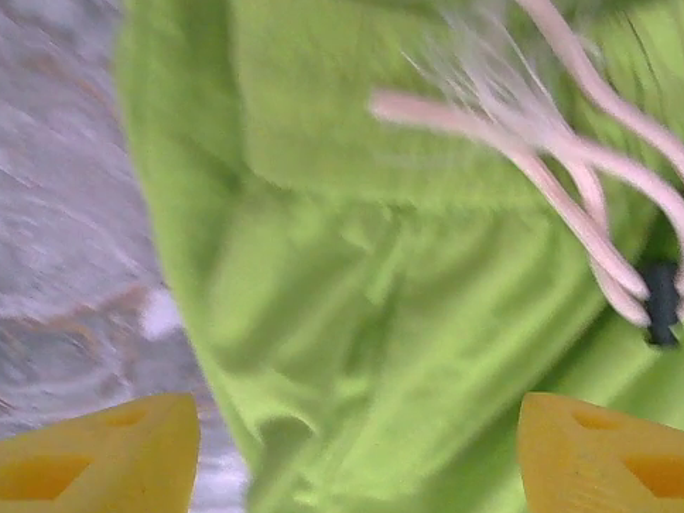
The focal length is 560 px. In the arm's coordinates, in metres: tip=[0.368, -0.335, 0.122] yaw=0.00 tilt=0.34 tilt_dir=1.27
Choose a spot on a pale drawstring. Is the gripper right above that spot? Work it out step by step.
Pale drawstring: at (508, 112)
Where the gripper would land: (335, 319)
Gap right in the image ≈ 0.040 m
Gap up in the image ≈ 0.055 m
Image right, in the arm's axes = (cos(yaw), sin(yaw)) = (cos(0.00), sin(0.00)) = (1.000, 0.000)
Image up, in the arm's axes = (-sin(yaw), cos(yaw)) = (0.000, 1.000)
Move = gap right × image right + gap up × image up = 0.040 × (1.000, 0.000) + 0.055 × (0.000, 1.000) = (0.040, 0.055) m
Target = tip + move = (0.368, -0.335) + (0.040, 0.055) = (0.408, -0.280) m
Distance to move = √(0.040² + 0.055²) = 0.068 m
Lined up (within 0.02 m)? 0.068 ≥ 0.02, so no
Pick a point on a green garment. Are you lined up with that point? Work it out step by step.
Green garment: at (376, 281)
Where the gripper would land: (335, 319)
Gap right in the image ≈ 0.011 m
Gap up in the image ≈ 0.010 m
Image right, in the arm's axes = (cos(yaw), sin(yaw)) = (cos(0.00), sin(0.00)) = (1.000, 0.000)
Image up, in the arm's axes = (-sin(yaw), cos(yaw)) = (0.000, 1.000)
Move = gap right × image right + gap up × image up = 0.011 × (1.000, 0.000) + 0.010 × (0.000, 1.000) = (0.011, 0.010) m
Target = tip + move = (0.368, -0.335) + (0.011, 0.010) = (0.379, -0.325) m
Distance to move = √(0.011² + 0.010²) = 0.015 m
Lined up (within 0.02 m)? 0.015 < 0.02, so yes
